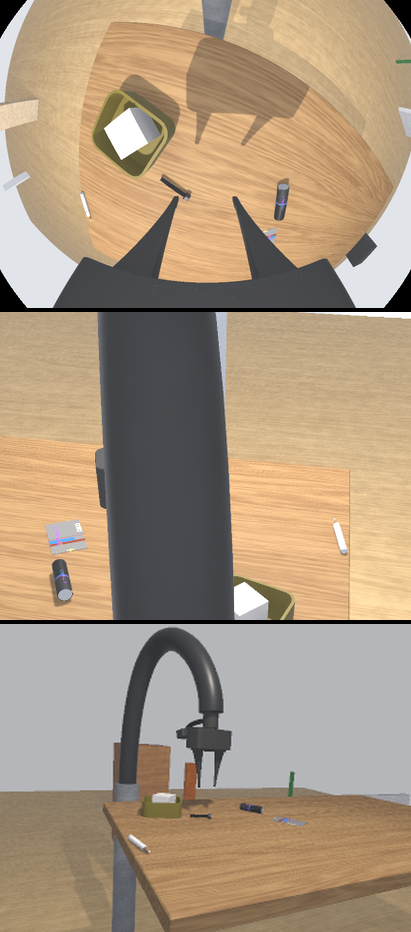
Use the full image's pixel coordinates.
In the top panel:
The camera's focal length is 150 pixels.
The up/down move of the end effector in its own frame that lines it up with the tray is 2.8 centimeters up.
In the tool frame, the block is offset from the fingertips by 8.6 centimeters to the left, 6.8 centimeters up and 2.4 centimeters forward.
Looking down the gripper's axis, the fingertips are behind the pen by 7.6 centimeters.
